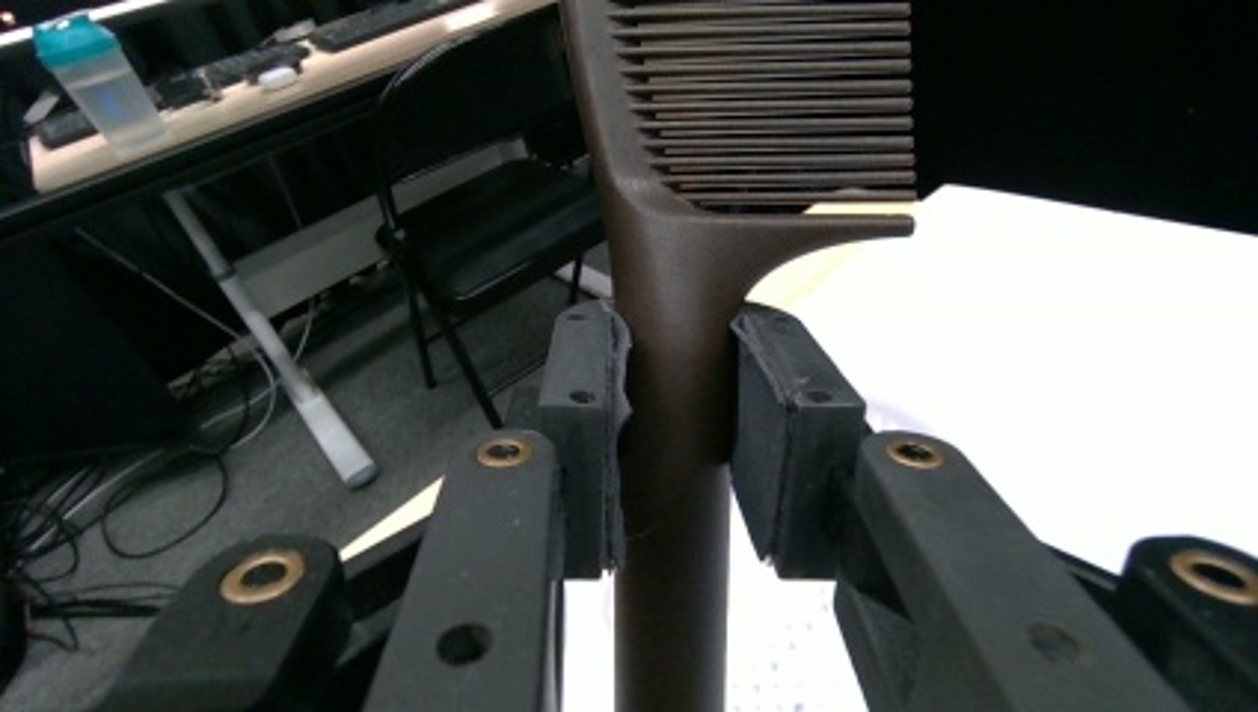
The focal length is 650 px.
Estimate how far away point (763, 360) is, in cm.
8.8
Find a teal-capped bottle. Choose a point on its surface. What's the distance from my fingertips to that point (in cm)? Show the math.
Where the fingertips would meet: at (686, 367), depth ~ 11.2 cm
Teal-capped bottle: at (81, 54), depth ~ 78.8 cm
Forward = object depth - fingertip depth = 78.8 - 11.2 = 67.6 cm
Right of the fingertips ~ -68.4 cm
Down from the fingertips ~ -37.4 cm
Straight-line distance = sqrt(forward**2 + right**2 + down**2) = sqrt(67.6**2 + (-68.4)**2 + (-37.4)**2) = 103.2 cm
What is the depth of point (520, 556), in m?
0.058
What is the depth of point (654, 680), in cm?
10.4
